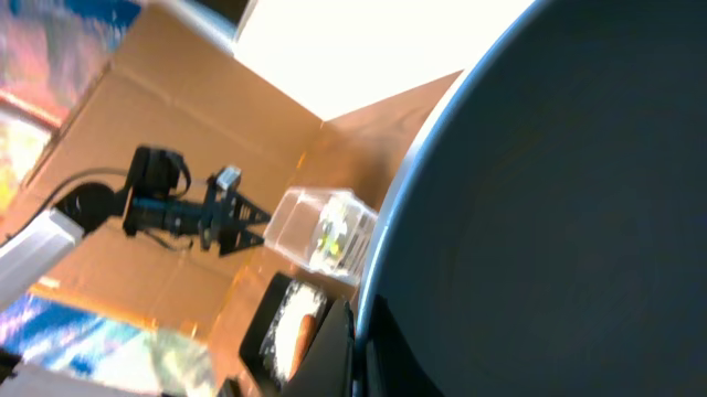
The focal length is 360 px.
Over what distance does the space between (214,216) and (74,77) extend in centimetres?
72.7

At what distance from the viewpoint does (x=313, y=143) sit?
119.9 cm

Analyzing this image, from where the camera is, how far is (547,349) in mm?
124

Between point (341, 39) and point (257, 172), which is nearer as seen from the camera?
point (341, 39)

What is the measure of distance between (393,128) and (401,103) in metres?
0.074

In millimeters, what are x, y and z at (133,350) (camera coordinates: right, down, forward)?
(-624, 441, 1021)

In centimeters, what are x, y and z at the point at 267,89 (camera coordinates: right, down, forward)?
(-26.2, -34.1, 114.0)

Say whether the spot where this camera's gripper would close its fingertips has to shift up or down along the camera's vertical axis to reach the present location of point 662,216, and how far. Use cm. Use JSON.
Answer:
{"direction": "up", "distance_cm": 2.8}

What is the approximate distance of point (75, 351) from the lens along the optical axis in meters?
0.962

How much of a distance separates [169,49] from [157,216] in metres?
0.687

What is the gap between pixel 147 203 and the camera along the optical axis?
0.532 m

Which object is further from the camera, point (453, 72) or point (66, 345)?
point (66, 345)

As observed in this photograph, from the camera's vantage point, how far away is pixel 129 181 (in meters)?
0.527

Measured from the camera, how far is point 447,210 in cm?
10.6

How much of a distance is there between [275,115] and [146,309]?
69.7 cm

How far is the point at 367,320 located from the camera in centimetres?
7.6

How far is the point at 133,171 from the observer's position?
531 mm

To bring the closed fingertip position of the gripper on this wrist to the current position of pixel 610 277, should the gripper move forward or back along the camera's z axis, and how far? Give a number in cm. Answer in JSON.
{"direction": "forward", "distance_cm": 3.0}

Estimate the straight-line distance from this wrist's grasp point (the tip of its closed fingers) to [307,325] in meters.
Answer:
0.537

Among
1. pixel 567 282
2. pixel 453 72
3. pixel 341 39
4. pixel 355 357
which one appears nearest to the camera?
pixel 355 357

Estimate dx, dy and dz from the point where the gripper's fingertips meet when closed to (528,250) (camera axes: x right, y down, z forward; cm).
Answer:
(5.8, -1.7, 2.1)

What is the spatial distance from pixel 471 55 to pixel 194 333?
1.063 meters

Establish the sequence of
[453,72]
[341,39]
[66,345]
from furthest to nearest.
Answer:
[66,345] > [341,39] > [453,72]

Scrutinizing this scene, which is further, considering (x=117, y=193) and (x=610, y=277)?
(x=117, y=193)

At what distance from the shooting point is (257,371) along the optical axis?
685 millimetres

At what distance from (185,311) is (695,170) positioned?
1.188 m

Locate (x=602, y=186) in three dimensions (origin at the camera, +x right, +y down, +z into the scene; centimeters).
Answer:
(8.4, -0.3, 11.8)
